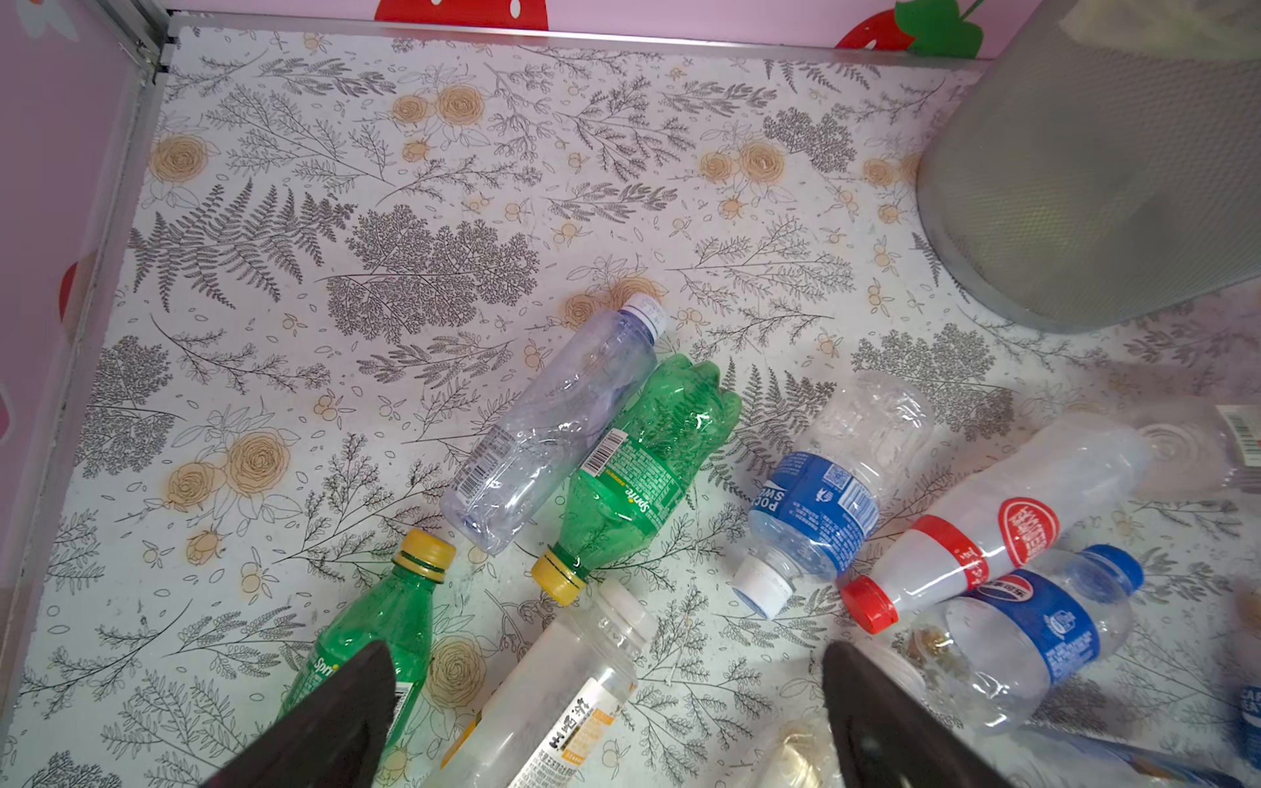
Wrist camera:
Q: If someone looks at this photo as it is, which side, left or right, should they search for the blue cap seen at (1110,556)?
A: right
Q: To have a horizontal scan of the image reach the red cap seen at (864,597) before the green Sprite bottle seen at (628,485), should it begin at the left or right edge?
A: right
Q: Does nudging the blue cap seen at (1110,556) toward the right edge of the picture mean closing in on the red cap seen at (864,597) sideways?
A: no
